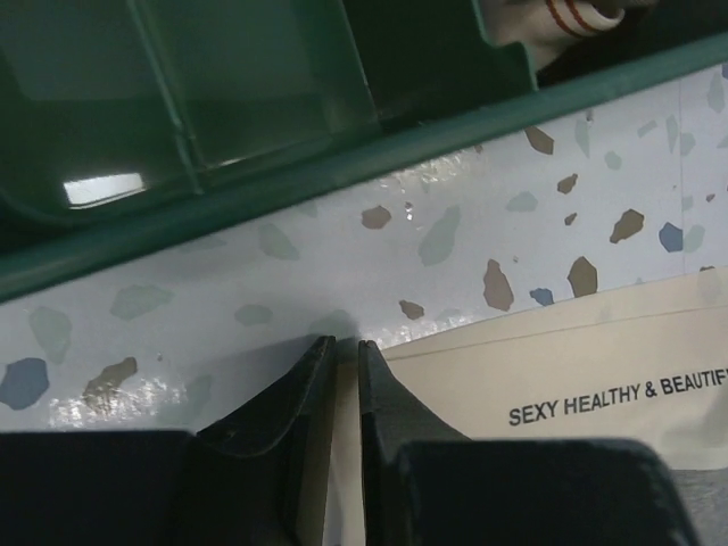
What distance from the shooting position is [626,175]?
18.1cm

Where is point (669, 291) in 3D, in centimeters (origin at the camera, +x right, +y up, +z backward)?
(13.2, -0.7, -19.5)

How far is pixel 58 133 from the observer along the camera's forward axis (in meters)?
0.12

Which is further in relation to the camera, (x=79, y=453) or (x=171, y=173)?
(x=171, y=173)

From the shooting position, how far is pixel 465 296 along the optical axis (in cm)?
16.6

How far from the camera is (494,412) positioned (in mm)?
174

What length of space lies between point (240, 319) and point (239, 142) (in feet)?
0.18

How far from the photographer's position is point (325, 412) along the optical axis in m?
0.12

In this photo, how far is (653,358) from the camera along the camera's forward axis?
0.640ft

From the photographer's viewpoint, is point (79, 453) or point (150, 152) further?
point (150, 152)

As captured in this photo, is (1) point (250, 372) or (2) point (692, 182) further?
(2) point (692, 182)

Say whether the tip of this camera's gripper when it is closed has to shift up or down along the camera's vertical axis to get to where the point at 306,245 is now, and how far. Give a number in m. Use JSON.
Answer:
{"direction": "up", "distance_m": 0.035}

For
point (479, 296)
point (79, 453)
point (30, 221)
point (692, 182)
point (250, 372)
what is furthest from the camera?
point (692, 182)

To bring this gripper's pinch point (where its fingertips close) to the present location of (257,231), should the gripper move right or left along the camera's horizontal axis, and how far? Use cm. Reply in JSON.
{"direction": "left", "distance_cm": 2.8}

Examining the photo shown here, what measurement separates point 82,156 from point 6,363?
6.3 cm

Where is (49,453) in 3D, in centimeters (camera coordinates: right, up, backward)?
(-2.4, -1.3, -3.2)

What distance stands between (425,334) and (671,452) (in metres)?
0.14

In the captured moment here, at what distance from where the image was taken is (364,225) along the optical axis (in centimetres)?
15.1

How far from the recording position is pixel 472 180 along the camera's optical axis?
0.530 ft

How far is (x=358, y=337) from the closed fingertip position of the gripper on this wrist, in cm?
0.9

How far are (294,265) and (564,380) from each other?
12.1 cm

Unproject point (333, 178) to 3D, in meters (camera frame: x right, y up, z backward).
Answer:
(-0.005, 0.014, -0.062)

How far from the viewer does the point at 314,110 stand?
0.14 m

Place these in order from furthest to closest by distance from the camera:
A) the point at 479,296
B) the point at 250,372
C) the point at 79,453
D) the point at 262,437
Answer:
the point at 479,296, the point at 250,372, the point at 262,437, the point at 79,453

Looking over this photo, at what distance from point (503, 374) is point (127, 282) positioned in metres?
0.14

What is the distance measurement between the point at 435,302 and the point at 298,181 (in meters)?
0.11

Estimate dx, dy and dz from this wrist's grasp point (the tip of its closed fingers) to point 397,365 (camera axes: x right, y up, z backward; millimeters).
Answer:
(18, -8, -12)
